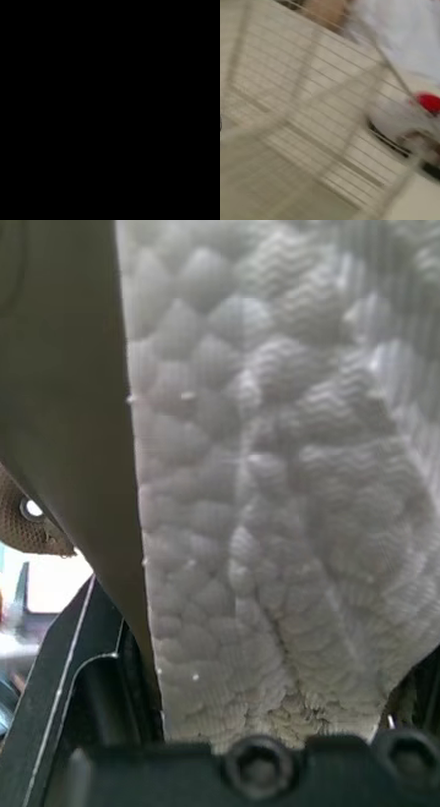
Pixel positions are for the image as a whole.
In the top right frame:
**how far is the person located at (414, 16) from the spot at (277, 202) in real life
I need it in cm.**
87 centimeters

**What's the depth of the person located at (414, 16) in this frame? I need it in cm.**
113 centimeters

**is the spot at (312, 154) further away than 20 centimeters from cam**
yes

